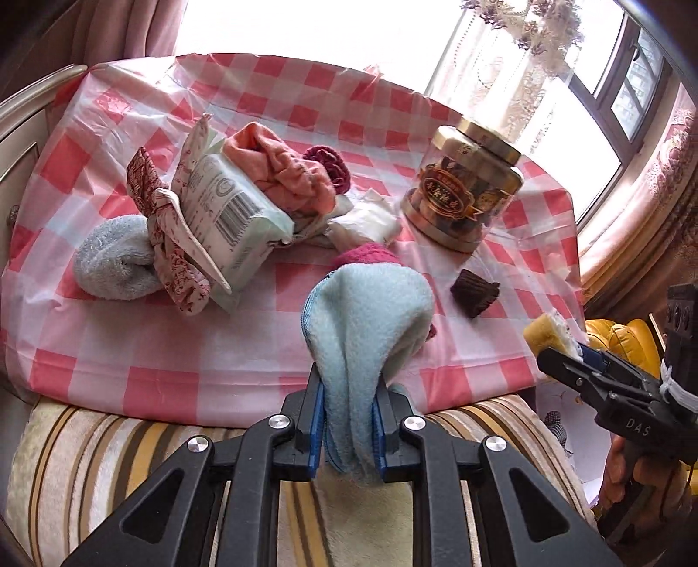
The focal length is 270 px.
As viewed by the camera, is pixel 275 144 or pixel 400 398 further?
pixel 275 144

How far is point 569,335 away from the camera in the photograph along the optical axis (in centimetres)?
14.6

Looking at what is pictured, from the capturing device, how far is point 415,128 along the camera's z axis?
20.75 inches

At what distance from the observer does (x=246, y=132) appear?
0.19m

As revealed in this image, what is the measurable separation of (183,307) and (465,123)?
359 mm

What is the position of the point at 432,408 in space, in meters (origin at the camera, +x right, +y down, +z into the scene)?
(0.072, 0.088, 0.199)

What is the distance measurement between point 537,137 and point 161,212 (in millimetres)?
946

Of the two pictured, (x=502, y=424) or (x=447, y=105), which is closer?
(x=502, y=424)

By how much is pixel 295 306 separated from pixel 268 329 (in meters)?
0.03

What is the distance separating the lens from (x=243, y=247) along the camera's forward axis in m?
0.16

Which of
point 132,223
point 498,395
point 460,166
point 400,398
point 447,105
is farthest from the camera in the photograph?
point 447,105

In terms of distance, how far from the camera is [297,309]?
219 millimetres

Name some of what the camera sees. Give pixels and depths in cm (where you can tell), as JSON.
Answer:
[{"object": "patterned fabric pouch", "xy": [170, 244]}, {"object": "blue-grey rolled towel", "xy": [114, 262], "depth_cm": 12.8}, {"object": "light blue fleece cloth", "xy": [367, 323], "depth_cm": 10.3}, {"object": "checked tablecloth", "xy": [144, 332], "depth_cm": 16.3}, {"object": "pink cloth", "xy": [284, 170], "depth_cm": 19.4}, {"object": "tissue pack", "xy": [231, 214], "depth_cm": 15.6}]

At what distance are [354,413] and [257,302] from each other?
5.75 inches

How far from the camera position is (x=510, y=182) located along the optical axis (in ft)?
0.86

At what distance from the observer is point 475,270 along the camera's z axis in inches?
13.40

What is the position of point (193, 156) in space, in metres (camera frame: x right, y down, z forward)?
(-0.119, -0.115, 0.167)

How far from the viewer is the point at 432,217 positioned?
12.84 inches
